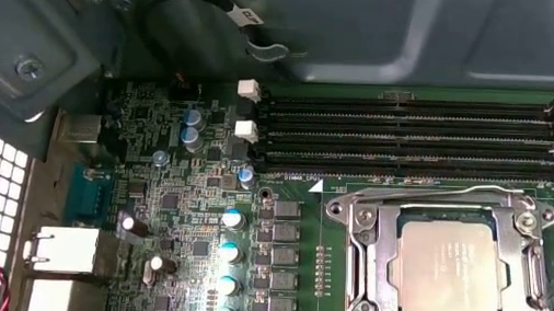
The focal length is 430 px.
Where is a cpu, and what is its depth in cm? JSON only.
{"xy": [449, 272], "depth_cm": 17.8}
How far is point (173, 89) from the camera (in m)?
0.210
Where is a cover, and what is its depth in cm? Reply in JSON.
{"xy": [514, 232], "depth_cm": 18.3}
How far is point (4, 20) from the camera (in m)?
0.123
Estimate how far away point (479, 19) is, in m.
0.166
